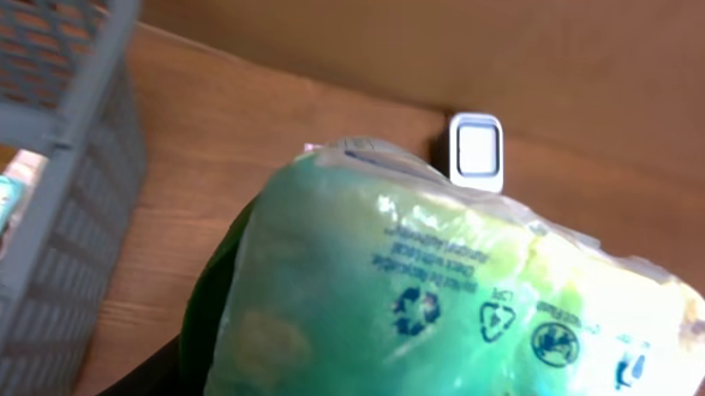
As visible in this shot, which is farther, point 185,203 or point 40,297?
point 185,203

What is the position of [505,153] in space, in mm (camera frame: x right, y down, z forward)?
(269, -79, 679)

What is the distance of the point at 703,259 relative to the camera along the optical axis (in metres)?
0.711

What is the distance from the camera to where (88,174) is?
0.995 feet

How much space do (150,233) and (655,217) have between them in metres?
0.857

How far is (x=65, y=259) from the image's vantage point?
0.296 m

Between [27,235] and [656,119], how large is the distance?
79.3 centimetres

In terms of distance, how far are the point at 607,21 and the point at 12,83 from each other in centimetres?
68.7

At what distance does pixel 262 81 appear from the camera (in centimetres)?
61.0

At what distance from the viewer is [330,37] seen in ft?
1.836

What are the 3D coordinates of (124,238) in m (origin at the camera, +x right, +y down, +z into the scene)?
(-0.280, 0.049, 0.485)

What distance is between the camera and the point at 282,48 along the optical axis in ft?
1.947

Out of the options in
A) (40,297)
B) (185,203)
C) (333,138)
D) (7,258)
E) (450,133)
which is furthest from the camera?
(333,138)

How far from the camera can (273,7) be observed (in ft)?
1.729

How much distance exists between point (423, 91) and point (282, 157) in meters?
0.253

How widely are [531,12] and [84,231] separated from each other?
528mm

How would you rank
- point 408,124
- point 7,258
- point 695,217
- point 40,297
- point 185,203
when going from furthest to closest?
point 695,217, point 408,124, point 185,203, point 40,297, point 7,258

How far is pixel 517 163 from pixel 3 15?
0.687m

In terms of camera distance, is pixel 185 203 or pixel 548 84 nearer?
pixel 185 203

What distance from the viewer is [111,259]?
16.79 inches

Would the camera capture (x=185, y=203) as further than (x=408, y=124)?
No

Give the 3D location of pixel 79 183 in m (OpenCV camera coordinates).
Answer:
(-0.201, -0.011, 0.292)

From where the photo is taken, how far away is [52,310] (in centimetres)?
29.3
